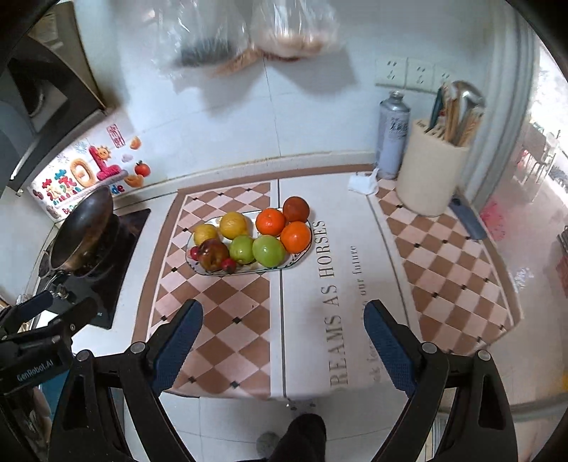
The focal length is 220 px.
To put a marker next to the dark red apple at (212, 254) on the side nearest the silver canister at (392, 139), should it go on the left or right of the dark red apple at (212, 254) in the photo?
right
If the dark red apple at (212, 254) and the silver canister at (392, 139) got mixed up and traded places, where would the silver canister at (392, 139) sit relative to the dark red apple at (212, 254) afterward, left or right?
left
